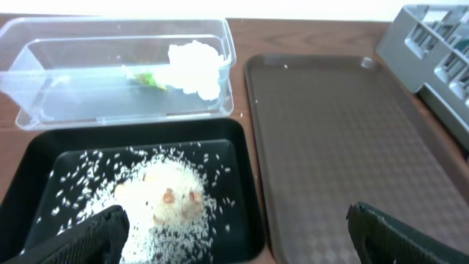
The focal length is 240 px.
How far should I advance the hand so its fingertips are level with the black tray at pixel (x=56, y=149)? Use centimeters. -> Around 20.5 centimeters forward.
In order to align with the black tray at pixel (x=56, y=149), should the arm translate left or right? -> From what I can see, left.
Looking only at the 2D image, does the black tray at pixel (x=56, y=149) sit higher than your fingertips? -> Yes.
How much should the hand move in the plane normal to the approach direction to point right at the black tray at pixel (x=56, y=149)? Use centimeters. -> Shift 24.3 centimeters left and 8.8 centimeters down.
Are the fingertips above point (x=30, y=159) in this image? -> No.
